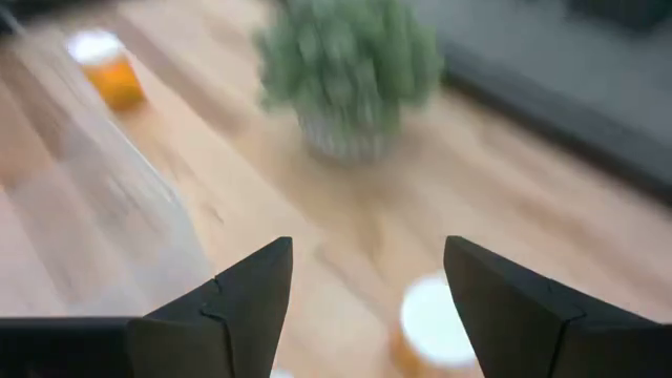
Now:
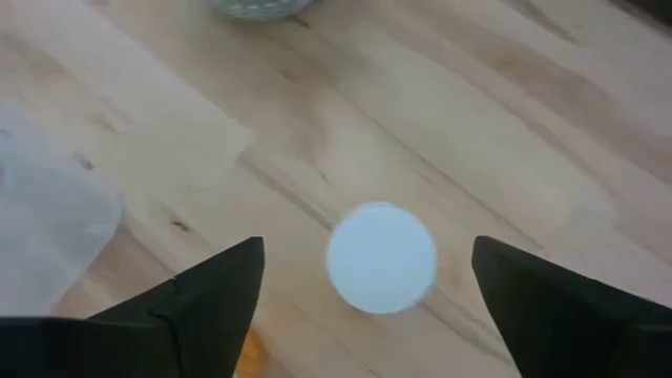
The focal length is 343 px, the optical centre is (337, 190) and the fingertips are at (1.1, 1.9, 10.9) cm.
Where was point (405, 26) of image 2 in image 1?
[447, 176]
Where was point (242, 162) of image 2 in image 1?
[317, 255]
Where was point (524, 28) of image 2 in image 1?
[533, 186]
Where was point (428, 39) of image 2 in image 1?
[464, 186]
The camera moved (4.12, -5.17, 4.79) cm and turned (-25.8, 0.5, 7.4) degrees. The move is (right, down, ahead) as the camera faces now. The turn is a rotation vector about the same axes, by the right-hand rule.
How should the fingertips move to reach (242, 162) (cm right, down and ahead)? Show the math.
Match in image 1: (317, 255)
Lens distortion: small
Corrected for the turn = (317, 255) rotated by (25.8, -0.5, -7.4) degrees = (312, 100)
Shift in x = 312 - 242 = 70 px
Pixels from centre = 312 - 337 = -25 px
Depth = (focal length × move right - pixels from centre × move ahead) / shift = (343 × 4.12 - (-25) × 4.79) / 70 = (1413.16 - (-119.75)) / 70 = 1532.91 / 70 = 21.9 cm
Right of the camera = (x - centre x) × depth / focal length = (242 - 337) × 21.9 / 343 = -6.1 cm
Down from the camera = (y - centre y) × depth / focal length = (162 - 190) × 21.9 / 343 = -1.8 cm
From the fingertips = (right, down, depth) - fingertips = (-6.1, -1.8, 21.9) - (1.1, 1.9, 10.9) = (-7.2, -3.7, 11.0) cm
Would the fingertips close on that exact spot? no
